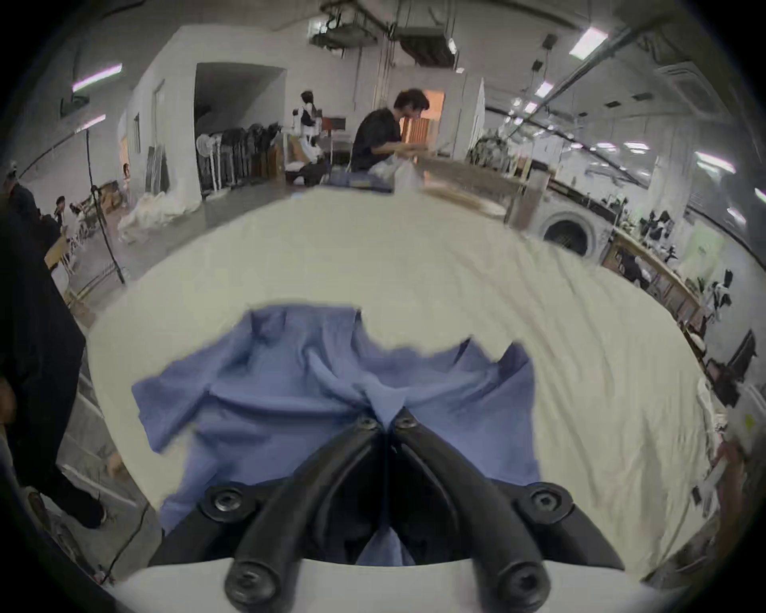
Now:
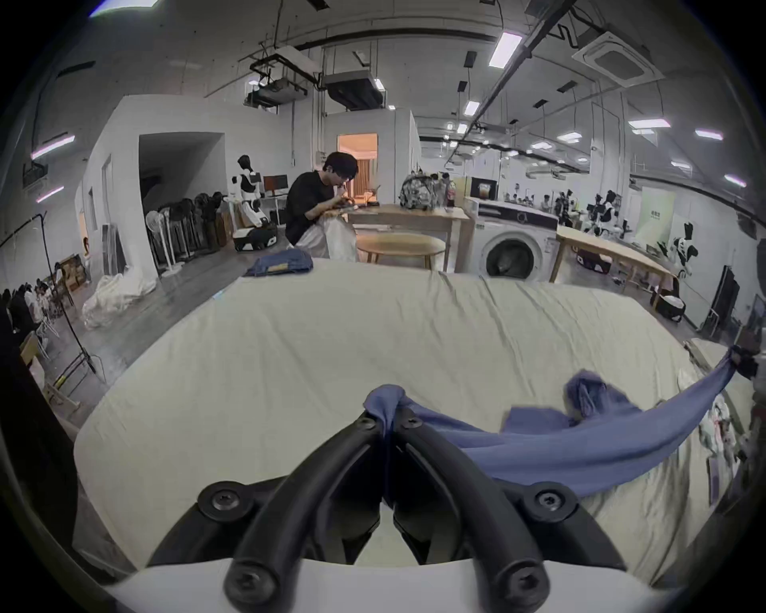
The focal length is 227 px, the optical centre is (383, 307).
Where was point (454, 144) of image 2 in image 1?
[518, 121]
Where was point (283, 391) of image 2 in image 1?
[392, 274]
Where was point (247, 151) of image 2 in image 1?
[310, 87]
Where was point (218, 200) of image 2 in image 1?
[274, 131]
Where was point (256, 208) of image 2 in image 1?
[313, 144]
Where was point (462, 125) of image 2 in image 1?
[531, 104]
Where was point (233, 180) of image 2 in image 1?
[294, 112]
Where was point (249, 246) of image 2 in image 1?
[301, 179]
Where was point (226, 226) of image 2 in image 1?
[277, 158]
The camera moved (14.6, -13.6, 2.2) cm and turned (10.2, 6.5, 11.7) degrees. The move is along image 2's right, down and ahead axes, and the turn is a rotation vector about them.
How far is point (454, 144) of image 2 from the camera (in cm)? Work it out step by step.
Match in image 1: (518, 121)
Lens distortion: too large to triangulate
Depth by eye ~ 637.7 cm
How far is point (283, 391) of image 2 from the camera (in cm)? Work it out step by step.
Match in image 1: (392, 274)
Lens distortion: too large to triangulate
Depth by eye ~ 36.4 cm
